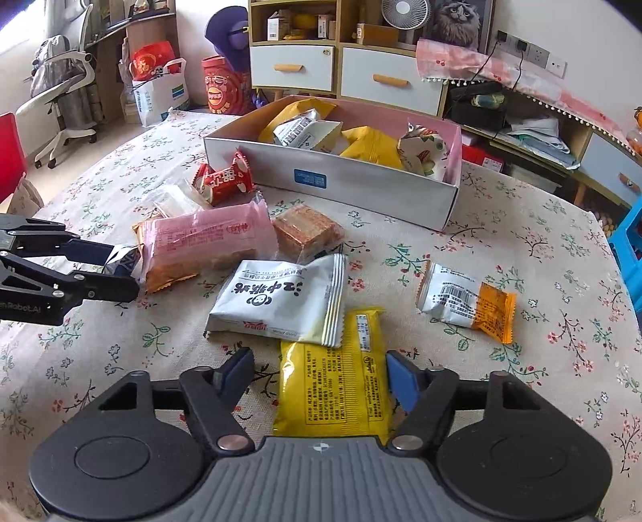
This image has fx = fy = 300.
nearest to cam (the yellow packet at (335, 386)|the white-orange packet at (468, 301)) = yellow packet
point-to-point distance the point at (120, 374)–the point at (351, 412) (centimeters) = 14.4
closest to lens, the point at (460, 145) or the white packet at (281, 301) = white packet at (281, 301)
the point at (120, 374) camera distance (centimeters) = 15.1
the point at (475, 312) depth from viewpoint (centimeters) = 17.4
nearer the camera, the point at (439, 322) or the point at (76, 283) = point at (76, 283)
